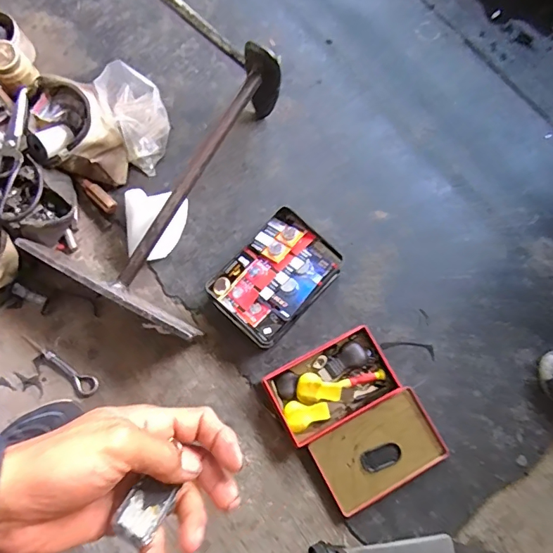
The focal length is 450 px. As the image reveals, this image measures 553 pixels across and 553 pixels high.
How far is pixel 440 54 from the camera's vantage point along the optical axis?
699 mm

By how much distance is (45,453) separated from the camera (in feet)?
0.78

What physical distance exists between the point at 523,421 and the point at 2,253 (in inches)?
27.42

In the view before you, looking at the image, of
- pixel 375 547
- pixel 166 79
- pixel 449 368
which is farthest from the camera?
pixel 166 79

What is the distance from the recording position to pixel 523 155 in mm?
674

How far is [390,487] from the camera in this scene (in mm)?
572

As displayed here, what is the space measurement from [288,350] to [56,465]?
1.295 feet

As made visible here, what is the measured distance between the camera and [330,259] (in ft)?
1.96

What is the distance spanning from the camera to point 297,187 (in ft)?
2.15

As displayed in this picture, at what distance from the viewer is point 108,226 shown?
62.8 cm

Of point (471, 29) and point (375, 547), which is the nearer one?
point (375, 547)

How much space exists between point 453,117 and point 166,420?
61.3 cm

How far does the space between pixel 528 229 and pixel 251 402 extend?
0.47 meters

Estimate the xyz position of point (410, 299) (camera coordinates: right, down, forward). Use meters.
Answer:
(0.186, 0.032, 0.626)

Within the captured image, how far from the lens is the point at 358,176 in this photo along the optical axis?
26.18 inches

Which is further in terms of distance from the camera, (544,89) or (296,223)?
(544,89)

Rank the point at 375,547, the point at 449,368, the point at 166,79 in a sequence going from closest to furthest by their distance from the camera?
1. the point at 375,547
2. the point at 449,368
3. the point at 166,79

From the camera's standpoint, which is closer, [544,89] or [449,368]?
[449,368]

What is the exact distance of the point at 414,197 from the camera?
660mm

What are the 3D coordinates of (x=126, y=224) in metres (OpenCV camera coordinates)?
(-0.199, -0.070, 0.599)

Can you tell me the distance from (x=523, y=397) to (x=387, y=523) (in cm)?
24.4

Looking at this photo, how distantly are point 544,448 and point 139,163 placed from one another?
26.31 inches

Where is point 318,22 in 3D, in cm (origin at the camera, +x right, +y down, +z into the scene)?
(6.6, -40.2, 71.5)
